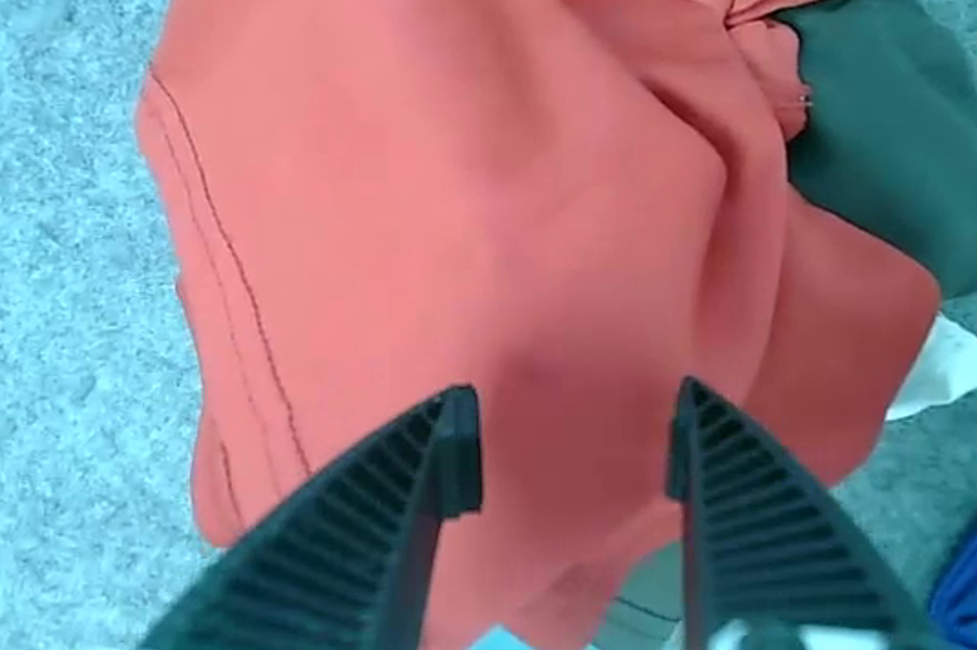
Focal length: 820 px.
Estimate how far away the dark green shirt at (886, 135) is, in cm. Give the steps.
True span ≈ 7.9 cm
Endpoints: (826, 1), (958, 295)
Span in pixels = sqrt((958 - 826)^2 + (295 - 1)^2) = 322 px
Distance from the camera = focal length * true span / span in pixels = 820 * 7.9 / 322 = 20.1 cm
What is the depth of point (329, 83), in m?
0.16
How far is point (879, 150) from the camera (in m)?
0.19
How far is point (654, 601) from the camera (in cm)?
20.9
